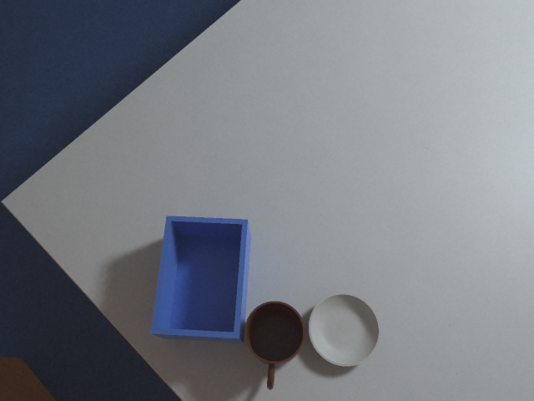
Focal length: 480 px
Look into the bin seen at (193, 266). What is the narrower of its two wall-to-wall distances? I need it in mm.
~115 mm
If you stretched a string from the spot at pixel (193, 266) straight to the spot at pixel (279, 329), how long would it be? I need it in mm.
~181 mm
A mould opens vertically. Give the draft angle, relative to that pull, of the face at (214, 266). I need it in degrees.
~90°
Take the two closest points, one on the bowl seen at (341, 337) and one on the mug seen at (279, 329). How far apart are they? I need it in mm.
~9 mm
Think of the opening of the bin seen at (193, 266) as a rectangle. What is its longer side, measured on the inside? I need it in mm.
~168 mm
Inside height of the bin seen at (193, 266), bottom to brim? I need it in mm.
~82 mm
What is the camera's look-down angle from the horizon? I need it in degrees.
~69°
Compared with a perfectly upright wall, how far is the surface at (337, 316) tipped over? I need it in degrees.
~89°
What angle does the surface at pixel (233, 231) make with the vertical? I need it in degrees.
~0°
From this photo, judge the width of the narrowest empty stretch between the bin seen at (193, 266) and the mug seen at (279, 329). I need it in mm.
~7 mm
